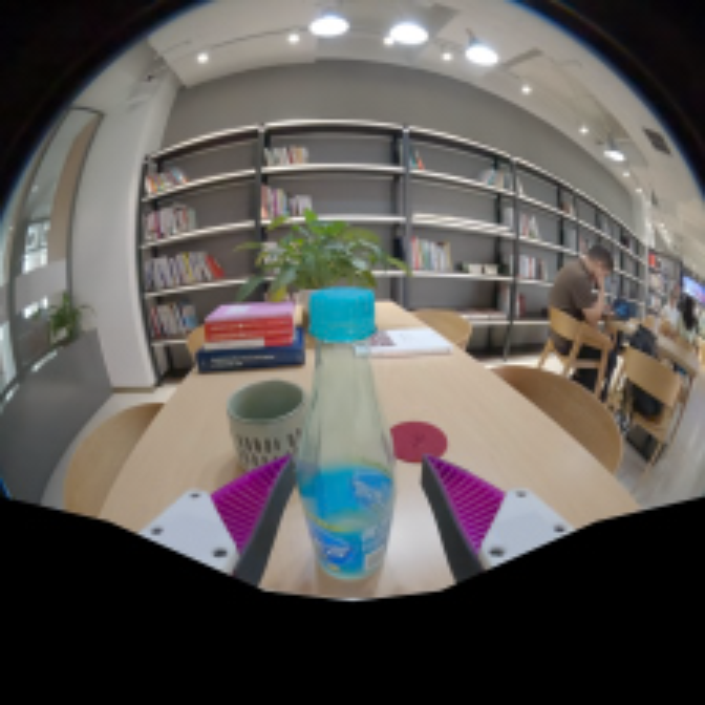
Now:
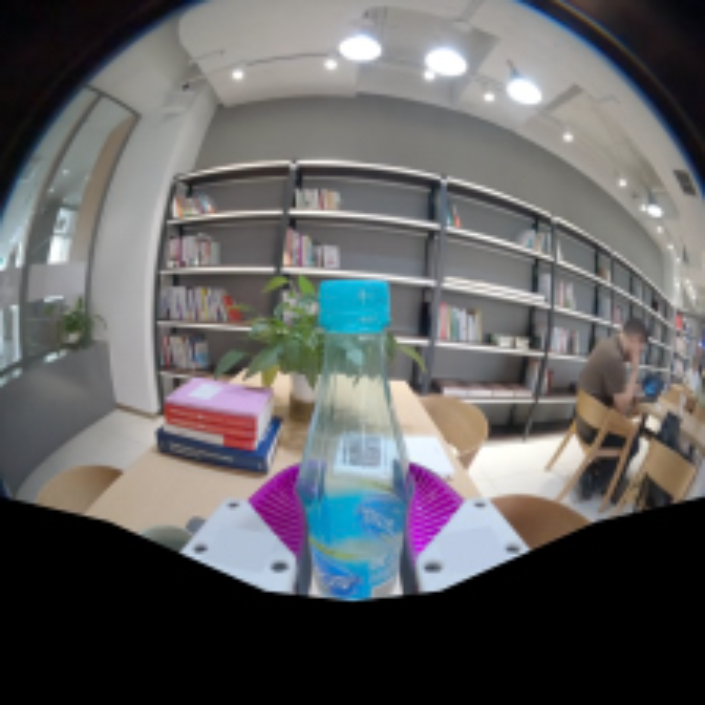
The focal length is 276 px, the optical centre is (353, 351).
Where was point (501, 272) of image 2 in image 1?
[466, 207]
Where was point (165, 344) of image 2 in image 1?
[153, 315]
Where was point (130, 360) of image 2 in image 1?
[122, 339]
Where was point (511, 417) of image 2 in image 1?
[489, 339]
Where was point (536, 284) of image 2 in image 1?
[500, 217]
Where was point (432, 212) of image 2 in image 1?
[396, 157]
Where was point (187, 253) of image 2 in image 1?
[165, 224]
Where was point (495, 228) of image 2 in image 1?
[457, 168]
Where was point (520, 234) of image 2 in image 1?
[482, 173]
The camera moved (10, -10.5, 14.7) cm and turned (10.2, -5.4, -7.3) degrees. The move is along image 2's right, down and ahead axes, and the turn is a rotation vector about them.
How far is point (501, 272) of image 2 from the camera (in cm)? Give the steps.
Same point in image 1: (466, 207)
Lens distortion: too large to triangulate
Estimated depth ≈ 210.8 cm
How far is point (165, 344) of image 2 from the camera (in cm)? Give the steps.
Same point in image 1: (153, 315)
Lens distortion: too large to triangulate
Estimated depth ≈ 198.8 cm
